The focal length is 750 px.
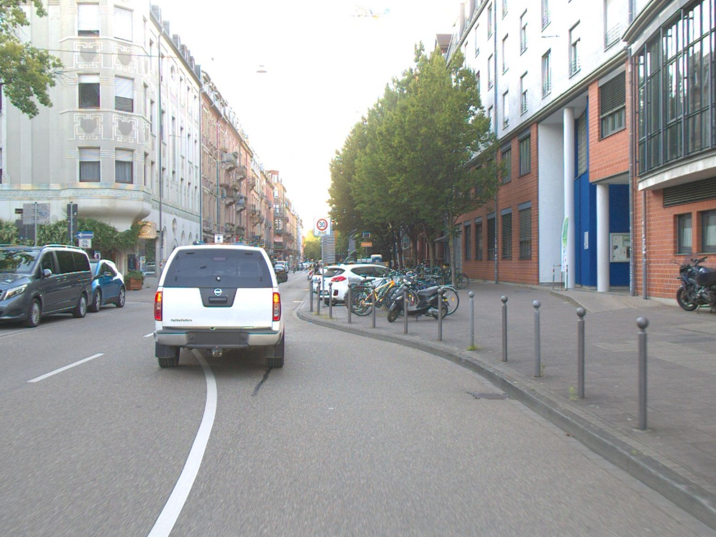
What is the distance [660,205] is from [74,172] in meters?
29.3

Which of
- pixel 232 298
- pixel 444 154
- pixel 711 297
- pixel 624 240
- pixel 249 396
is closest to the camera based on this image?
pixel 249 396

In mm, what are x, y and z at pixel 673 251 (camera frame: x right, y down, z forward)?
(8486, -432, 20188)

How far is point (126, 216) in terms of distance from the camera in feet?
130

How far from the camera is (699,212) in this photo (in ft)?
61.6

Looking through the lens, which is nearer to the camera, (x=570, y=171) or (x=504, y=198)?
(x=570, y=171)

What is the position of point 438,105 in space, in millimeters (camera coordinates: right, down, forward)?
(3809, -7359, 35440)

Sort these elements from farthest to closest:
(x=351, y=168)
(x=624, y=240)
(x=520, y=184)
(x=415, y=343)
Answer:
(x=351, y=168), (x=520, y=184), (x=624, y=240), (x=415, y=343)

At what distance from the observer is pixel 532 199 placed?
33988 millimetres

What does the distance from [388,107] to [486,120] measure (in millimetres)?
6880

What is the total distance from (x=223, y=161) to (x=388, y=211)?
36816 millimetres

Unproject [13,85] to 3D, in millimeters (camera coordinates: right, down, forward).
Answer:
(-11348, -5734, 24332)

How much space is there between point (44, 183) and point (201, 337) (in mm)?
33298

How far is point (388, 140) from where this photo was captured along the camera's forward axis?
113 ft

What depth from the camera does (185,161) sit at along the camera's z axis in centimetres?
5609

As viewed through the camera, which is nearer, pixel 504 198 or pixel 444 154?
pixel 444 154

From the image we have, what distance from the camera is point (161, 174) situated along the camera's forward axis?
4753 centimetres

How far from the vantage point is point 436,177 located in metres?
34.1

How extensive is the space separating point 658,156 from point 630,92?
3894 millimetres

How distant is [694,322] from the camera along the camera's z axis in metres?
14.9

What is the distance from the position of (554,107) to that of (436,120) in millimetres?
5221

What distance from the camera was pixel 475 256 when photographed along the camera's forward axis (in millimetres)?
47210
